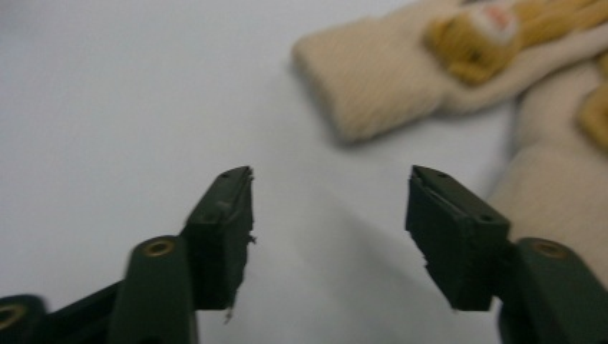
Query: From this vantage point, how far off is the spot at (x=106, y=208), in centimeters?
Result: roughly 14.2cm
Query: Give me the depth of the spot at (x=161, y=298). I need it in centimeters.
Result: roughly 5.2cm
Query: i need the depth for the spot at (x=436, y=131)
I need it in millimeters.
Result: roughly 153mm
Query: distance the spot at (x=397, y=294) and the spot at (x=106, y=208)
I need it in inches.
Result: roughly 5.2in
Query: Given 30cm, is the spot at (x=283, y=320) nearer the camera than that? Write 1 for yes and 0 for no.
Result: 1
